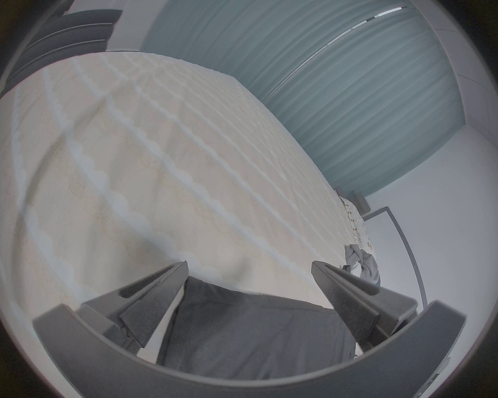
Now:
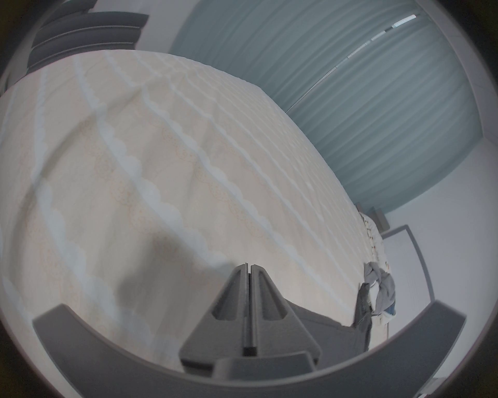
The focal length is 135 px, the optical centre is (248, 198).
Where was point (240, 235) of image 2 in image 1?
[207, 233]
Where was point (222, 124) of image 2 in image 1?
[189, 123]
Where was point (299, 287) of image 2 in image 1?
[272, 276]
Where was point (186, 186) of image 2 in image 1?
[152, 192]
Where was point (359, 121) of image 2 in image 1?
[336, 108]
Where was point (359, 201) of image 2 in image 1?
[339, 186]
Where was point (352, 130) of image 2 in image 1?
[329, 118]
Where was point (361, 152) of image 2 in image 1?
[339, 138]
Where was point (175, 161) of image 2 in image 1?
[140, 169]
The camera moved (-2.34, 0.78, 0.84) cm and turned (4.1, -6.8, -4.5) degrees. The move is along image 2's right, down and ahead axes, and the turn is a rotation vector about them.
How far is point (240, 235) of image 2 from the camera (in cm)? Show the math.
In image 1: (207, 233)
Lens distortion: small
With the camera's turn undone = (207, 233) rotated by (-4.1, 6.8, 4.5) degrees = (220, 240)
Parallax in x = 220 - 240 = -20 px
Pixels from centre = 220 - 248 = -28 px
Depth = (focal length * move right - pixels from centre * move ahead) / parallax = (135 * (-2.34) - (-28) * 0.84) / (-20) = (-315.9 - (-23.52)) / (-20) = -292.38 / (-20) = 14.6 cm
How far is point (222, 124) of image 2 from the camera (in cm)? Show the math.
In image 1: (189, 123)
Lens distortion: too large to triangulate
Depth ≈ 22.2 cm
